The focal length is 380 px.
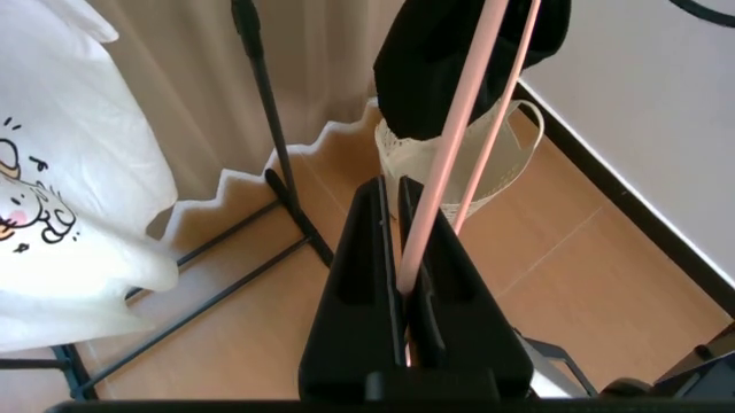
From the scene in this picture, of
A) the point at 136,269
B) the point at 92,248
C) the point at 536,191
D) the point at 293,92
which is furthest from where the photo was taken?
the point at 536,191

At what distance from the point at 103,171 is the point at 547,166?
1.358 m

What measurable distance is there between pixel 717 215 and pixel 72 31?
1.563 metres

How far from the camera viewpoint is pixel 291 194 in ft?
3.432

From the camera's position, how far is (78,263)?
56.6 cm

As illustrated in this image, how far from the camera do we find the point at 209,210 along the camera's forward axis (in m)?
1.263

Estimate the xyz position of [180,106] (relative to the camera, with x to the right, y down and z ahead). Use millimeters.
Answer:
(-447, -247, 908)

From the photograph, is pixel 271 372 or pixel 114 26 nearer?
pixel 114 26

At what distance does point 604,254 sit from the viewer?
1290mm

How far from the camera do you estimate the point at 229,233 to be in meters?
1.221

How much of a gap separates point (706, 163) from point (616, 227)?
348mm

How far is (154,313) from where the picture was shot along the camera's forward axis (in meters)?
1.123

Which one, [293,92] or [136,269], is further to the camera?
[293,92]

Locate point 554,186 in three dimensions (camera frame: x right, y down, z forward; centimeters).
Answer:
(68.7, -7.9, 137.1)

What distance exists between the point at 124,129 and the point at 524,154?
949 millimetres

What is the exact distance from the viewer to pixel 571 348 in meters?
1.162

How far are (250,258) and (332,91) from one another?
0.592 metres

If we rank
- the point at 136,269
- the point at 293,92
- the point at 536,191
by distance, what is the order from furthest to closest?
1. the point at 536,191
2. the point at 293,92
3. the point at 136,269

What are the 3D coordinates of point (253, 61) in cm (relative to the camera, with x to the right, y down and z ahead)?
(-16.7, -21.8, 55.8)

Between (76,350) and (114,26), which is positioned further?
(76,350)

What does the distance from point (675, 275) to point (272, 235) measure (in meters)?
1.375

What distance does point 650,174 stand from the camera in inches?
47.61

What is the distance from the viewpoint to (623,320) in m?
1.211
